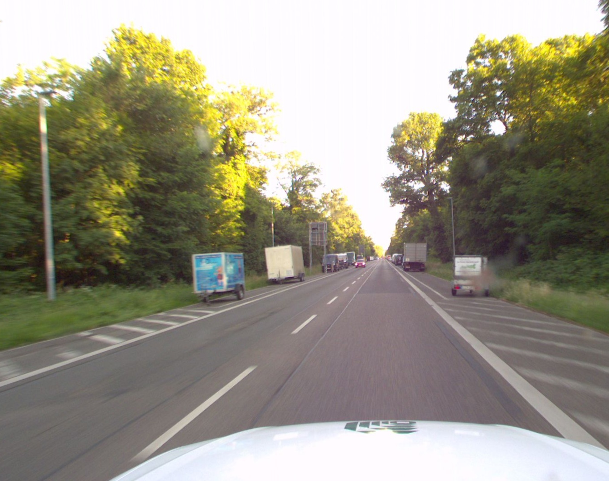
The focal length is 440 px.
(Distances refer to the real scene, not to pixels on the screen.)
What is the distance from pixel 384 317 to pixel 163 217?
20.5 metres

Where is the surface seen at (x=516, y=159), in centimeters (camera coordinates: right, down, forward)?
(1519, -573, 2926)

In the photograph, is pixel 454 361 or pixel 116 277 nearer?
pixel 454 361

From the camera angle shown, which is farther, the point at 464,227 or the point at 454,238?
the point at 454,238

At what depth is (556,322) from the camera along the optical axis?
369 inches

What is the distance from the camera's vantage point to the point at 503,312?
11581 mm

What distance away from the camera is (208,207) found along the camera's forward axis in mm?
31634

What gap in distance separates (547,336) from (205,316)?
9946 mm

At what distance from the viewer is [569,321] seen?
947 centimetres

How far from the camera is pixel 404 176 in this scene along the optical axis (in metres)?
71.7

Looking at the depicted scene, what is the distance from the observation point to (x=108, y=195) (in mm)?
24904

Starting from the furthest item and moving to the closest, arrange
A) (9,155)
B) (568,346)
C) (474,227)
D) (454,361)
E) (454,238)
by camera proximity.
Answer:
(454,238)
(474,227)
(9,155)
(568,346)
(454,361)

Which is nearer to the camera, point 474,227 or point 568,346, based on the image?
point 568,346

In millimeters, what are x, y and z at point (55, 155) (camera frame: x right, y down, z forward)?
(-11921, -4077, 23974)

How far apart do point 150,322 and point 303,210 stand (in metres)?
67.0

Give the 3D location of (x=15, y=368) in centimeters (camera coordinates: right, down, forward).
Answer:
(-477, 216, 824)

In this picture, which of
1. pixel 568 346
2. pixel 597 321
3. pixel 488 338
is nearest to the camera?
pixel 568 346

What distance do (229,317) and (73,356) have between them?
16.8 feet

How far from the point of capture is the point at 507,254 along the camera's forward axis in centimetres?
4093

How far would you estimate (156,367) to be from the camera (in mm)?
7245

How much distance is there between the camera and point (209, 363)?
7.20m

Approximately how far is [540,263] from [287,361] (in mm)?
22666

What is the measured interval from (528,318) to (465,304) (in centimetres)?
356
